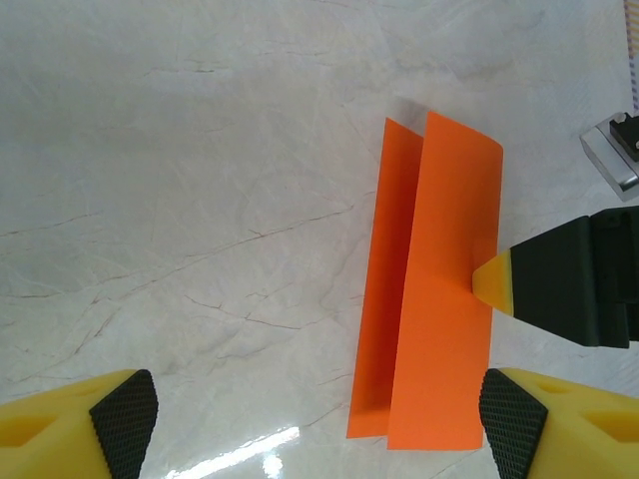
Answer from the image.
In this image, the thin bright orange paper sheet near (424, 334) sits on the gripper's right.
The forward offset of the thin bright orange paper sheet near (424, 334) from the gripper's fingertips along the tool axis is eleven centimetres.
